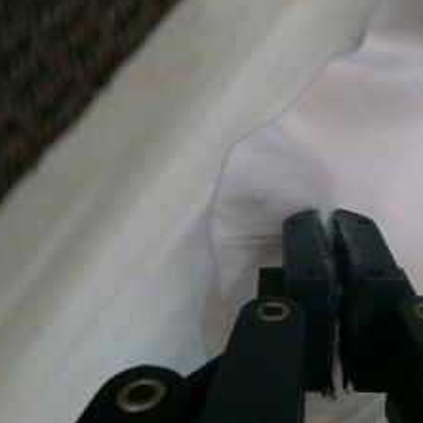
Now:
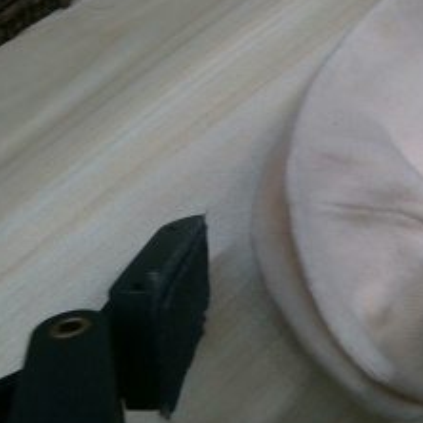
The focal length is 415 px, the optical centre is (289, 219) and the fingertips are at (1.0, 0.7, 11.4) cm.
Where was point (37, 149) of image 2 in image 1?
[37, 292]
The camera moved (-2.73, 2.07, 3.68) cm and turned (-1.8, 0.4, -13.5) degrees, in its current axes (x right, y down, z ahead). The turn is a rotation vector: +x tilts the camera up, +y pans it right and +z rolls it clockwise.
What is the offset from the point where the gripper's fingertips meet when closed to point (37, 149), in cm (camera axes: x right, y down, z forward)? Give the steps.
In image 1: (37, 292)
Lens distortion: small
With the camera's turn undone = (37, 292) rotated by (1.8, -0.4, 13.5) degrees = (25, 218)
Parallax in y = 218 - 149 = 69 px
Pixels from centre = 218 - 219 = -1 px
Depth = (focal length · move down - pixels from centre · move ahead) / parallax = (415 · 2.07 - (-1) · 3.68) / 69 = (859.05 - (-3.68)) / 69 = 862.73 / 69 = 12.5 cm
Right of the camera = (x - centre x) · depth / focal length = (37 - 289) · 12.5 / 415 = -7.6 cm
Down from the camera = (y - centre y) · depth / focal length = (149 - 219) · 12.5 / 415 = -2.1 cm
From the fingertips = (right, down, depth) - fingertips = (-7.6, -2.1, 12.5) - (1.0, 0.7, 11.4) = (-8.6, -2.8, 1.1) cm
Is that point where the fingertips would close? no
